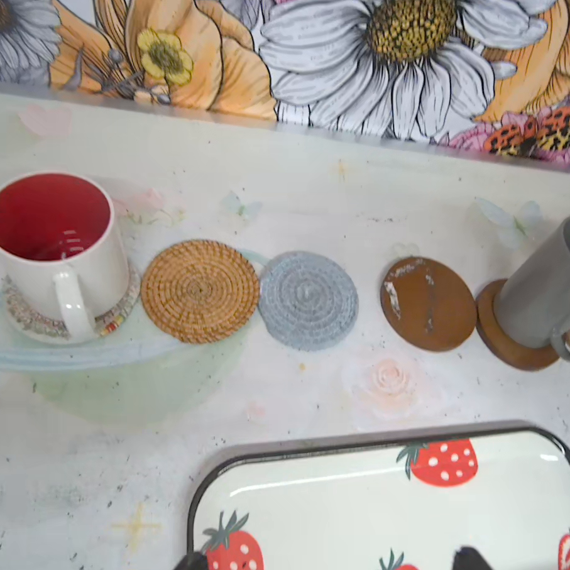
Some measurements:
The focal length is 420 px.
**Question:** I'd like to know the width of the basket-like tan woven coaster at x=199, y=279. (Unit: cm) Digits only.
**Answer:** 10.7

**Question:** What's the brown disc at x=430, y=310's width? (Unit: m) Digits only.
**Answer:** 0.109

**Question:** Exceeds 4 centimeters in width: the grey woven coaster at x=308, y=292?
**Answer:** Yes

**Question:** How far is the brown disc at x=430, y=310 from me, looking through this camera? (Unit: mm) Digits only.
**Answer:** 456

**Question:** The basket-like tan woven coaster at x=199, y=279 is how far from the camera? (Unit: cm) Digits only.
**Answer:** 41.1

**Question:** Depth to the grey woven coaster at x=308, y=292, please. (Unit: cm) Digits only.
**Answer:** 43.5

